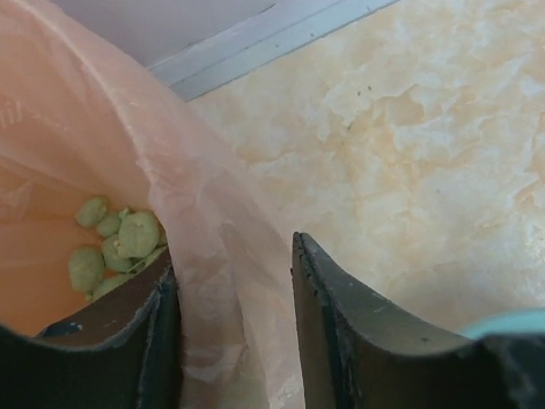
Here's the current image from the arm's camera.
Q: distance between the thin liner @ (7, 82) and the spot at pixel (271, 167) in centimeters? Just the number. 20.5
The spot at pixel (271, 167) and the thin liner @ (7, 82): which is further from the camera? spot at pixel (271, 167)
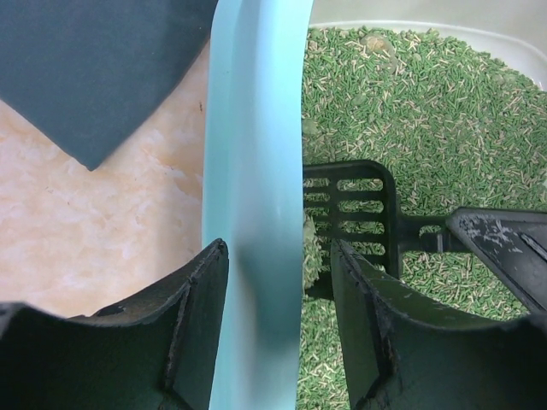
Q: distance between the spot at pixel (497, 143) and the dark blue-grey sheet @ (95, 60) in centimeters? Just the number. 33.6
The dark blue-grey sheet @ (95, 60) and the spot at pixel (278, 60): which is further from the camera? dark blue-grey sheet @ (95, 60)
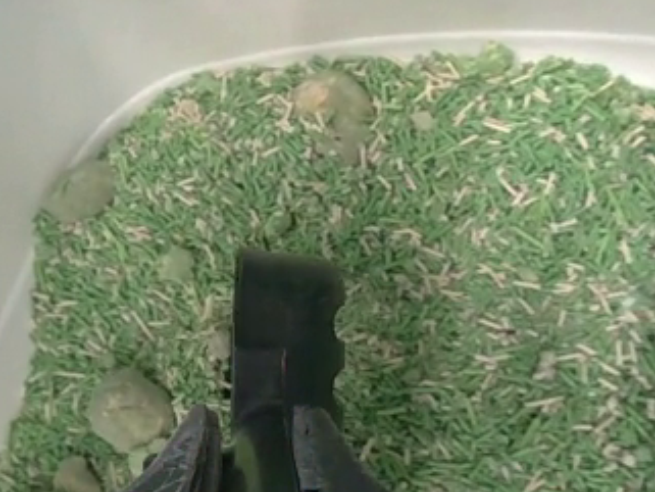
Q: distance between the scoop @ (288, 329) and the spot at pixel (9, 358) in centimeters? Just the number. 16.0
The scoop @ (288, 329) and the spot at pixel (339, 92): which is further from the camera? spot at pixel (339, 92)
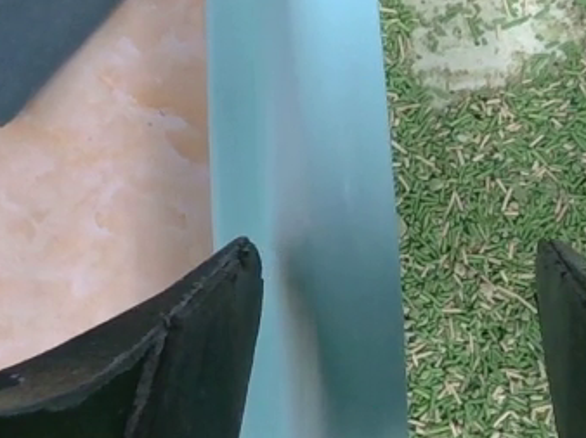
Q: distance between the spot at pixel (141, 11) and the spot at pixel (363, 123) in centimeters? Just the number. 18.7
